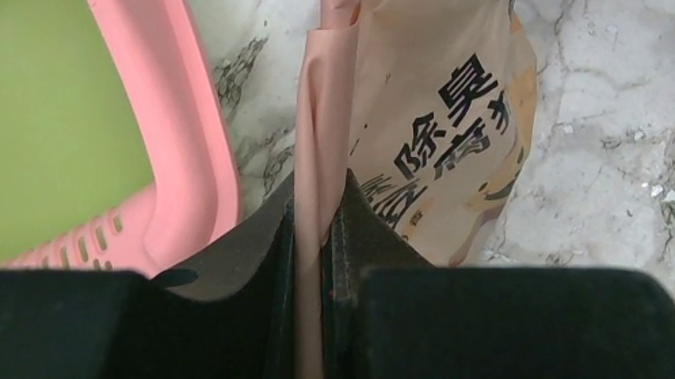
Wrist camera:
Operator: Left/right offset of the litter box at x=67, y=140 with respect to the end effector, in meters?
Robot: I'd say 0.208 meters left.
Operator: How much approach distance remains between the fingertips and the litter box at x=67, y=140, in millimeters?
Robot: Looks like 168 millimeters.
